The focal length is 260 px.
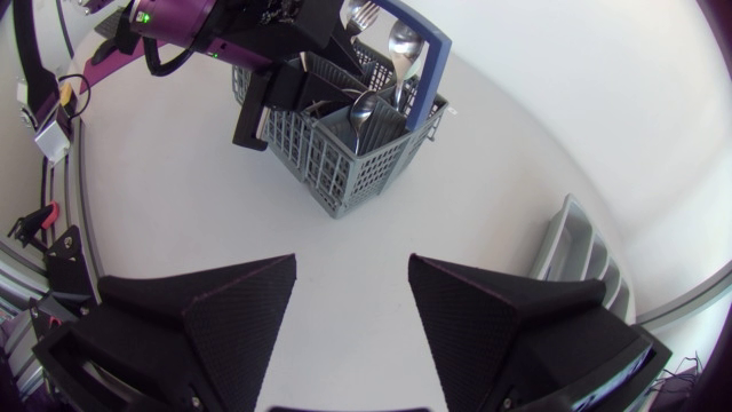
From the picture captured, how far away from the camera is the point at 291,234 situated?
27.6cm

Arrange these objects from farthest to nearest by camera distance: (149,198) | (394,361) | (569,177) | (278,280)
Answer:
(569,177)
(149,198)
(394,361)
(278,280)

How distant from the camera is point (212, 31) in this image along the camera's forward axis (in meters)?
0.116

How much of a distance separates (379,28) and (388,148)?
586 mm

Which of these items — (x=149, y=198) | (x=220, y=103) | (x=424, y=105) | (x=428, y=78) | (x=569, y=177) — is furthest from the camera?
(x=569, y=177)

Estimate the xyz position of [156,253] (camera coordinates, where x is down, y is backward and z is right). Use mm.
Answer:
(68, -225, -225)

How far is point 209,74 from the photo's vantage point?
15.37 inches

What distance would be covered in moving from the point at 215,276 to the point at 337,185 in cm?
16.9

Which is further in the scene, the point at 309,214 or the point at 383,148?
the point at 309,214

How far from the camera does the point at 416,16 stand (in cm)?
15.8

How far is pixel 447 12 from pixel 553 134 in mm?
448

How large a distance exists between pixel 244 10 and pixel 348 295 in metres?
0.261

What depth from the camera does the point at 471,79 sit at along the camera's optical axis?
0.566m

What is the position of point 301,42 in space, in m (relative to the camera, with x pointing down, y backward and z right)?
(-0.084, -0.125, -0.030)

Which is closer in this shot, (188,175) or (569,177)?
(188,175)

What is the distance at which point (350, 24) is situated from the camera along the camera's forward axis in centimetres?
28.6

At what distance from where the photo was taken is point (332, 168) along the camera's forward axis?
8.85 inches

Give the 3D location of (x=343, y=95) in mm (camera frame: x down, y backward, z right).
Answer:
(-86, -219, -11)

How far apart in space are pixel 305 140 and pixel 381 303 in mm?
181

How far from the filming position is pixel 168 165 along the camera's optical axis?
283 millimetres

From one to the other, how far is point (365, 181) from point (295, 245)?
10.4 cm

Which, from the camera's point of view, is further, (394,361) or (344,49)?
(394,361)

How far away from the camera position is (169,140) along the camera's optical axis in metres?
0.303
